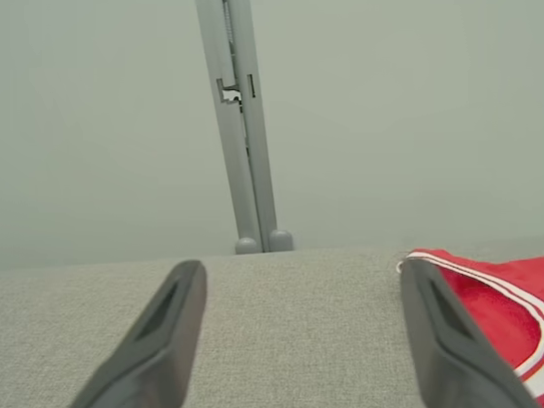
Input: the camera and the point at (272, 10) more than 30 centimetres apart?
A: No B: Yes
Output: B
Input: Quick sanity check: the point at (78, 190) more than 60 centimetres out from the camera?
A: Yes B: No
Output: A
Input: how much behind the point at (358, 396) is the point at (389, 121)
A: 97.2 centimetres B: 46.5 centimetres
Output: B
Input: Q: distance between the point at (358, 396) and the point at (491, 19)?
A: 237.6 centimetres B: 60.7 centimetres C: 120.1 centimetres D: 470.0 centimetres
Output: B
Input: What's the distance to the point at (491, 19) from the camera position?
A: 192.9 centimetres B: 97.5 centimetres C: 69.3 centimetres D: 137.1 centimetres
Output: C
